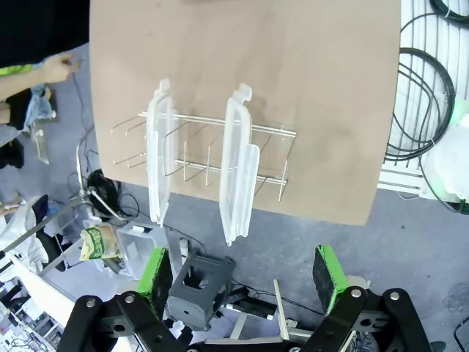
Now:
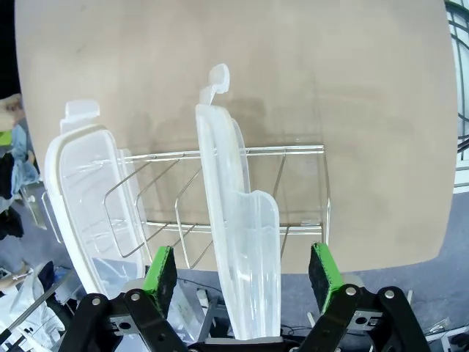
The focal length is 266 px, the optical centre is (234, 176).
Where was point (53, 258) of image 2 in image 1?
[48, 192]
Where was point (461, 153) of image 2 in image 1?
[405, 162]
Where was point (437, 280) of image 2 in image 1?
[394, 277]
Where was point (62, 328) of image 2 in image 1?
[46, 260]
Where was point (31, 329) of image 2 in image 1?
[19, 256]
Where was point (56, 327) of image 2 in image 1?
[40, 258]
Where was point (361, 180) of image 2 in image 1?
[315, 158]
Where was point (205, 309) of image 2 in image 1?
[184, 259]
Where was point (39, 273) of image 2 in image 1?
[33, 205]
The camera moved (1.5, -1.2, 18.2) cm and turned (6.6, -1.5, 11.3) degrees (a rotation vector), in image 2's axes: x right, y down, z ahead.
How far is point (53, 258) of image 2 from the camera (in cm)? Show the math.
Match in image 1: (48, 192)
Lens distortion: too large to triangulate
Depth by eye ≈ 213.8 cm
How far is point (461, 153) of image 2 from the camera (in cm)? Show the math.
Match in image 1: (405, 162)
Lens distortion: too large to triangulate
Depth by eye ≈ 31.8 cm
